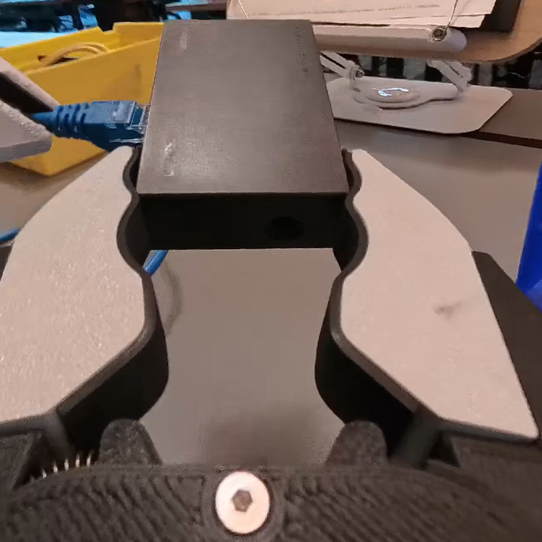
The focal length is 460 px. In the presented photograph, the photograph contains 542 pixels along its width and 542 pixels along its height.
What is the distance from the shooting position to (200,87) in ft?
0.42

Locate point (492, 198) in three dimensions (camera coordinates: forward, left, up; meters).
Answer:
(0.337, -0.158, 0.057)

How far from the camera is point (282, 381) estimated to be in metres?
0.22

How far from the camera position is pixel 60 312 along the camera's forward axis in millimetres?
77

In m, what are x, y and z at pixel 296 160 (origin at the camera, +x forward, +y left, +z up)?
(0.115, -0.006, 0.029)

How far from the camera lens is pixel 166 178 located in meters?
0.11

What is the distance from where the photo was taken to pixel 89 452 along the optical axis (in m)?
0.07

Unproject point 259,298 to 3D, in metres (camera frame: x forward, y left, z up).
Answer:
(0.270, 0.008, -0.012)

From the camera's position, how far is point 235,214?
11.4 cm

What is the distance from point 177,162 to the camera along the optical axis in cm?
11.3

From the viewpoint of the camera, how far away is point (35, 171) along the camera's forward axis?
1.435 feet

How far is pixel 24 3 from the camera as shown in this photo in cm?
291.6

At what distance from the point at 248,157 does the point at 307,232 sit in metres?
0.03
